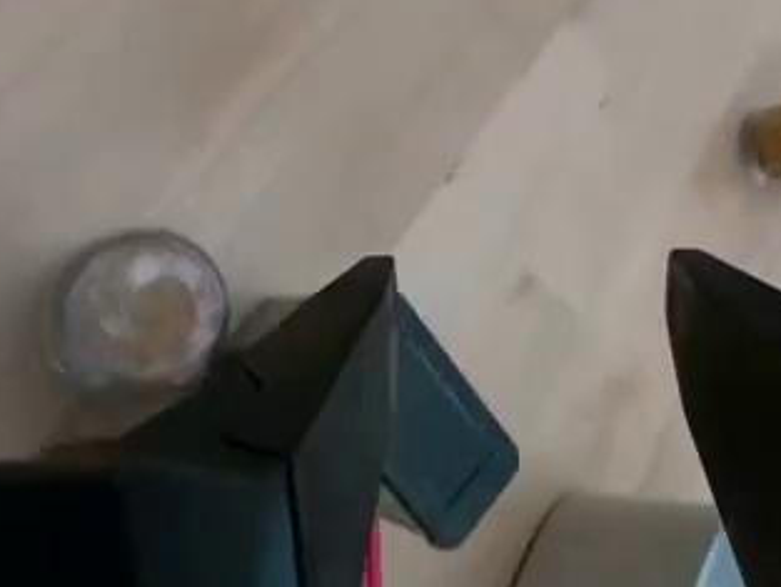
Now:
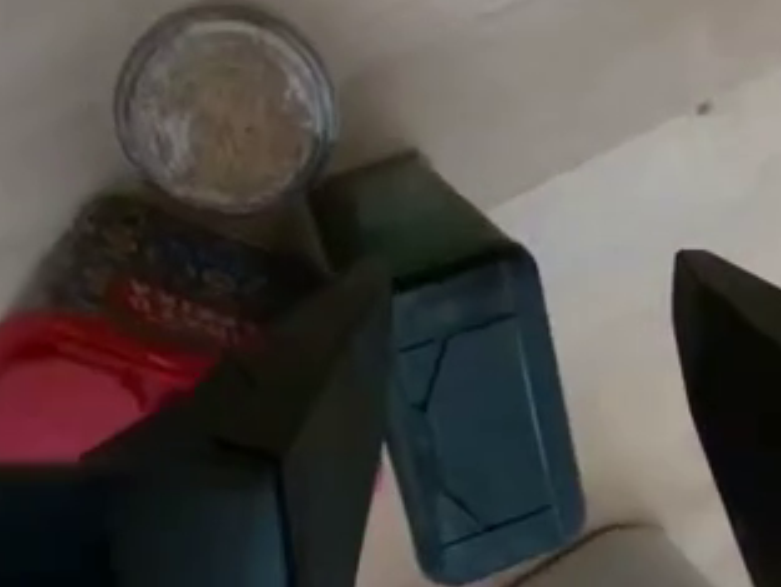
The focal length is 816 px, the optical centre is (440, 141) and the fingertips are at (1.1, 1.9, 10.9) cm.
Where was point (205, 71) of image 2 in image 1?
[118, 282]
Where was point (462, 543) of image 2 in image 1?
[450, 507]
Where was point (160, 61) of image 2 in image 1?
[86, 285]
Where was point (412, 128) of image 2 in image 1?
[262, 280]
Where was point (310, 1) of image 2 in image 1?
[153, 216]
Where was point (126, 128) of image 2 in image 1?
[63, 354]
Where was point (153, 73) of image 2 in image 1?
[82, 294]
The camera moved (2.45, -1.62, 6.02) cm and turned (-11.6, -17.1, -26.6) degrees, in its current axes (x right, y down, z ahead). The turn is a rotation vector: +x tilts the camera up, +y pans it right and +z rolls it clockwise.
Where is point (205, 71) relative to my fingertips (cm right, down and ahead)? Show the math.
In image 1: (118, 282)
Lens distortion: small
With the camera's turn undone = (118, 282) rotated by (11.6, 17.1, 26.6) degrees = (380, 22)
Disparity in x = 380 - 205 = 175 px
Pixels from centre = 380 - 440 = -60 px
Depth = (focal length * move right - pixels from centre * move ahead) / disparity = (816 * 2.45 - (-60) * 6.02) / 175 = (1999.2 - (-361.2)) / 175 = 2360.4 / 175 = 13.5 cm
Right of the camera = (x - centre x) * depth / focal length = (205 - 440) * 13.5 / 816 = -3.9 cm
Down from the camera = (y - centre y) * depth / focal length = (71 - 141) * 13.5 / 816 = -1.2 cm
From the fingertips = (right, down, depth) - fingertips = (-3.9, -1.2, 13.5) - (1.1, 1.9, 10.9) = (-5.0, -3.1, 2.6) cm
Between the fingers? no
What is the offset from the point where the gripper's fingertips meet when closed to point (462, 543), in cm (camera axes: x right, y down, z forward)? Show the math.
In image 1: (450, 507)
Lens distortion: small
With the camera's turn undone = (450, 507) rotated by (11.6, 17.1, 26.6) degrees = (560, 355)
Disparity in y = 355 - 543 = -188 px
Pixels from centre = 355 - 141 = 214 px
Depth = (focal length * move down - pixels from centre * move ahead) / disparity = (816 * (-1.62) - 214 * 6.02) / (-188) = (-1321.92 - 1288.28) / (-188) = -2610.2 / (-188) = 13.9 cm
Right of the camera = (x - centre x) * depth / focal length = (462 - 440) * 13.9 / 816 = 0.4 cm
Down from the camera = (y - centre y) * depth / focal length = (543 - 141) * 13.9 / 816 = 6.8 cm
From the fingertips = (right, down, depth) - fingertips = (0.4, 6.8, 13.9) - (1.1, 1.9, 10.9) = (-0.7, 4.9, 3.0) cm
Between the fingers? no
